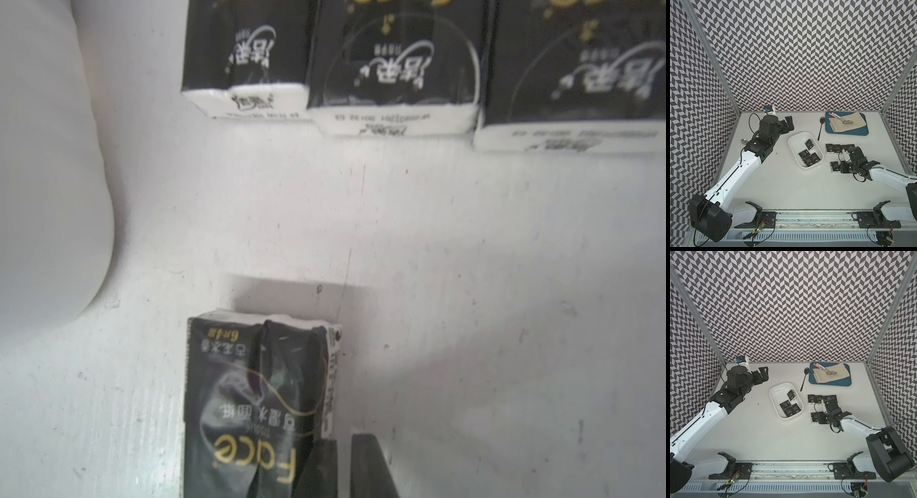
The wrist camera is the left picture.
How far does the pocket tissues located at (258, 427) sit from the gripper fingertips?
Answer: 2.2 centimetres
